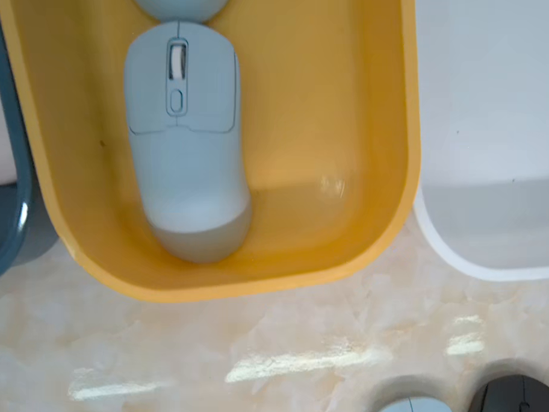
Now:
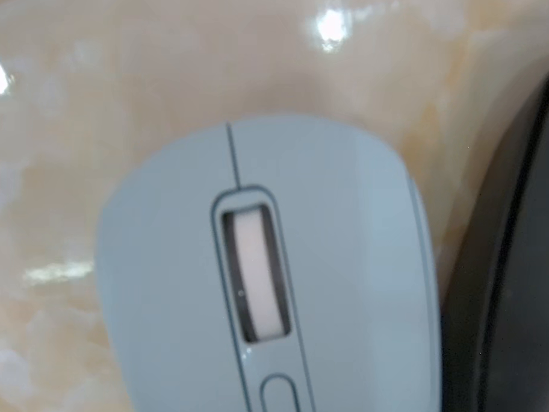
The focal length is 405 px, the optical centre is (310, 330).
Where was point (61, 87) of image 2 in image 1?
[357, 382]
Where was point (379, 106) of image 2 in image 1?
[440, 388]
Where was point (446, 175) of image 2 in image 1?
[459, 405]
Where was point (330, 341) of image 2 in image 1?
out of view
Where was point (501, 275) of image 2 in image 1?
out of view
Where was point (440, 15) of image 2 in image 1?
[457, 368]
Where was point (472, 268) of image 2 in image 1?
out of view
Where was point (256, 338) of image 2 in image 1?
out of view
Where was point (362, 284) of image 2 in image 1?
out of view
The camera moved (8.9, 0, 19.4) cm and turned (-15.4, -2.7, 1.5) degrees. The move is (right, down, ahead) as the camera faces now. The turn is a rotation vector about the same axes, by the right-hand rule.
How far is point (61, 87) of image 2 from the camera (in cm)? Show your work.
Match in image 1: (357, 382)
Lens distortion: small, but non-square pixels can throw off triangulation
Depth by eye ≈ 7.3 cm
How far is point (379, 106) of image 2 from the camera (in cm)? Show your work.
Match in image 1: (440, 388)
Lens distortion: small, but non-square pixels can throw off triangulation
Depth by eye ≈ 7.7 cm
